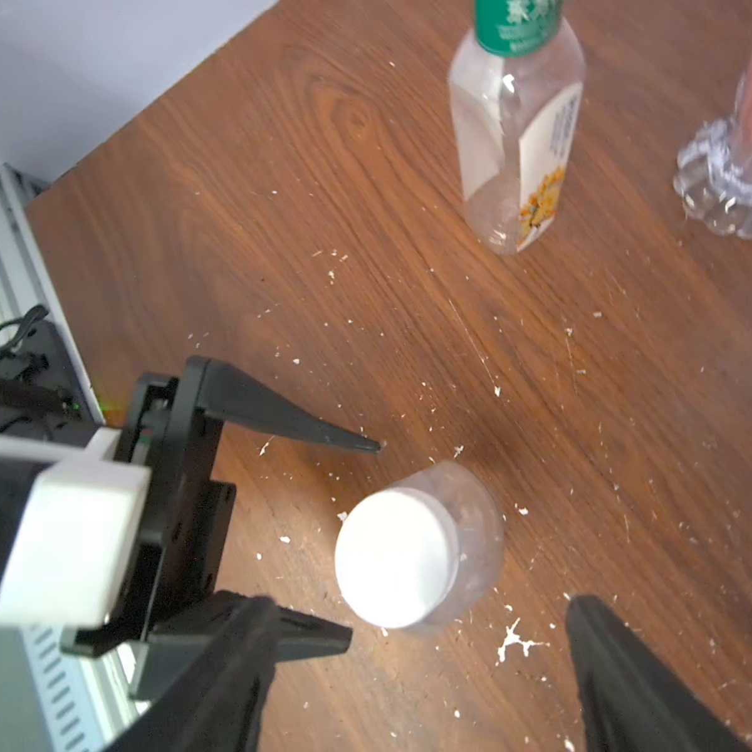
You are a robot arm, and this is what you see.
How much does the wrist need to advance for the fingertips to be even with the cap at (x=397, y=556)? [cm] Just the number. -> 3.8
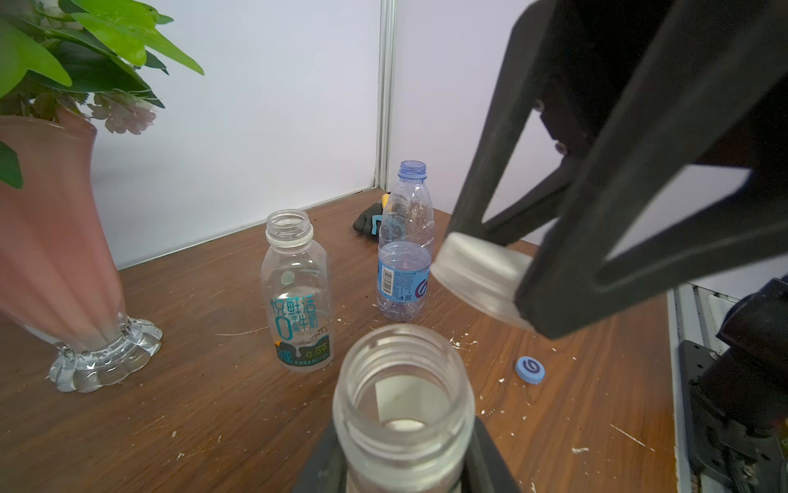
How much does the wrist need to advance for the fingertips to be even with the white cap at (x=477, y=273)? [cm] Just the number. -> 0.5
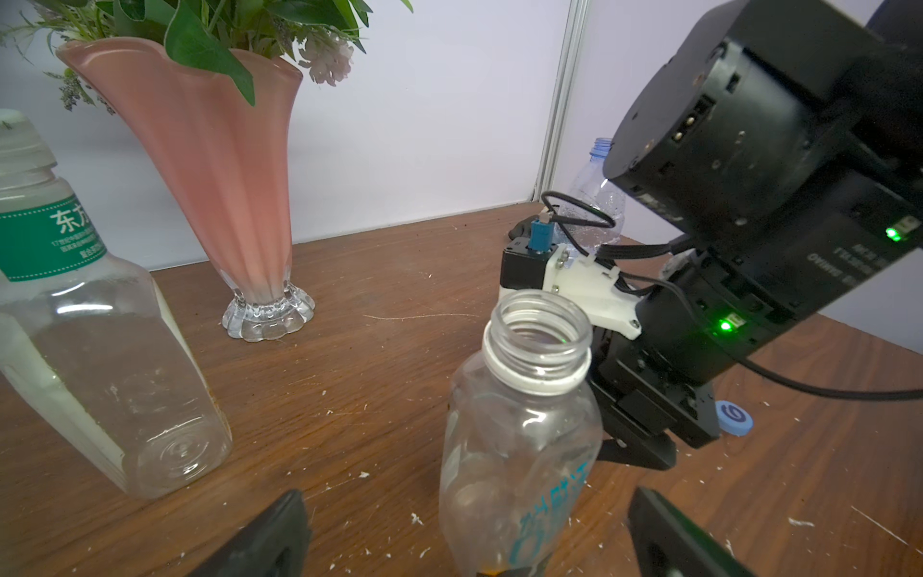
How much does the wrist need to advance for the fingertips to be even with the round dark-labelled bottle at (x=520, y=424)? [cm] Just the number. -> 3.0
